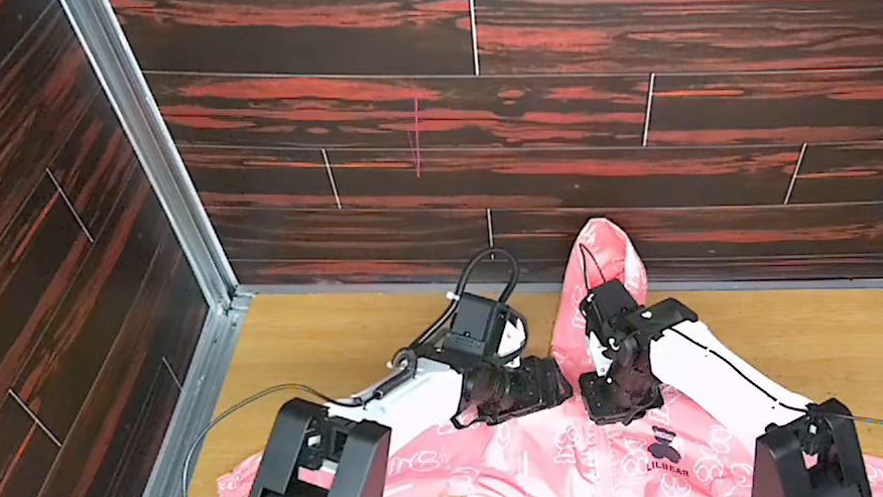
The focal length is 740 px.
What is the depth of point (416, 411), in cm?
68.7
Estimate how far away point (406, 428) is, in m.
0.68
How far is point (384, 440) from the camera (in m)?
0.58
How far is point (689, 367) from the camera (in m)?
0.74
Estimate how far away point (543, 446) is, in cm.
102.3
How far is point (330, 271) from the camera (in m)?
1.25
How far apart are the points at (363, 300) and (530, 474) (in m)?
0.43
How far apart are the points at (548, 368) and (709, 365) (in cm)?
26.6
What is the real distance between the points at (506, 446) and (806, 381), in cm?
46.5
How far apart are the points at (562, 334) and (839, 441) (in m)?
0.54
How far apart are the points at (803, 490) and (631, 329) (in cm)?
25.0
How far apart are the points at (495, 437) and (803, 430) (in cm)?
45.6
